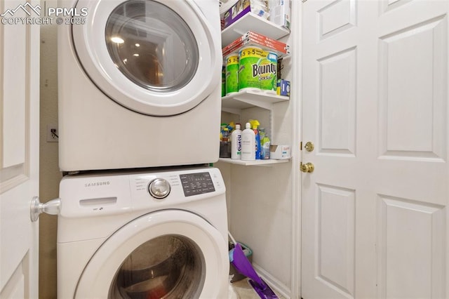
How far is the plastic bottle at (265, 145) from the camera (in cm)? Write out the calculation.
Opposite edges: (263, 128), (265, 159)
Real size ≈ 21.5 cm
Apparent size = sqrt((265 - 263)^2 + (159 - 128)^2) = 31 px
Focal length ≈ 210 px
Distance from the camera = focal length * real size / apparent size = 210 * 21.5 / 31 = 145.6 cm
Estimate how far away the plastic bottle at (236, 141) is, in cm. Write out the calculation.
Opposite edges: (236, 123), (235, 159)
Real size ≈ 25.0 cm
Apparent size = sqrt((236 - 235)^2 + (159 - 123)^2) = 36 px
Distance from the camera = focal length * real size / apparent size = 210 * 25.0 / 36 = 145.8 cm
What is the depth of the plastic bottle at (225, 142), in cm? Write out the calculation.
Opposite edges: (225, 127), (225, 158)
Real size ≈ 23.0 cm
Apparent size = 158 - 127 = 31 px
Distance from the camera = focal length * real size / apparent size = 210 * 23.0 / 31 = 155.8 cm
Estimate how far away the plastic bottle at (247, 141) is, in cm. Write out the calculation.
Opposite edges: (248, 122), (247, 160)
Real size ≈ 25.4 cm
Apparent size = sqrt((248 - 247)^2 + (160 - 122)^2) = 38 px
Distance from the camera = focal length * real size / apparent size = 210 * 25.4 / 38 = 140.4 cm
